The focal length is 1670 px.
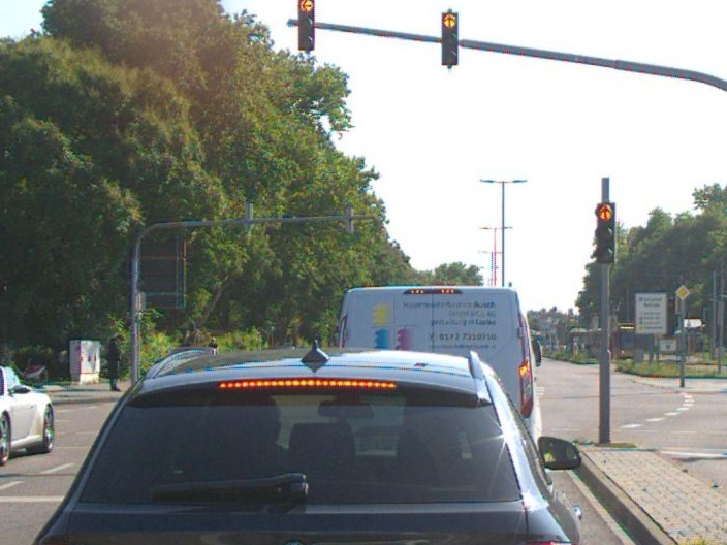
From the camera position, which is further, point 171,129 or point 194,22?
point 194,22

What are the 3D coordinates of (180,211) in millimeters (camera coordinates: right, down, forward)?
(-6426, -2057, 59461)

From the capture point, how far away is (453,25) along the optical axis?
87.6ft

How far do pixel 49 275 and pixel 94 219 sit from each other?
392 cm

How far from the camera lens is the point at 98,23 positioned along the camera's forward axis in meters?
65.8

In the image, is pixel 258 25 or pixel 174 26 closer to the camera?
pixel 174 26

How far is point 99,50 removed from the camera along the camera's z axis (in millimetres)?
66643

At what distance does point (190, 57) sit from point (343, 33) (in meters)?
37.1

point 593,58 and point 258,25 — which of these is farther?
point 258,25

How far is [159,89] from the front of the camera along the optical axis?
60.8m

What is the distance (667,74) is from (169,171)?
3457cm

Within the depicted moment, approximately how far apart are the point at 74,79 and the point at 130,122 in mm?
2435

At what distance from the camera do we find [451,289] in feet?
48.5

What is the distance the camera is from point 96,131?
59524 mm

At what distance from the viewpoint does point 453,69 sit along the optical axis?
88.0 feet

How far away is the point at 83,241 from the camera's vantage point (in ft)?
186

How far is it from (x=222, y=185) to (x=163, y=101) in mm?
5661

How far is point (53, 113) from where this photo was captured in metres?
58.0

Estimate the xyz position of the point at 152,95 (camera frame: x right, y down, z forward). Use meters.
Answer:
(-7.60, -6.07, 61.12)

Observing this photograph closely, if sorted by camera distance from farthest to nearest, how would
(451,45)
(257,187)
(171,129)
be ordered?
(257,187) > (171,129) > (451,45)

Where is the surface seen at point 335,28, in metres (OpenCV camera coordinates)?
(-0.45, -3.75, 27.16)

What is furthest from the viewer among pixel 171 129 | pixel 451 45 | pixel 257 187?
pixel 257 187

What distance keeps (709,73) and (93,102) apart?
115ft
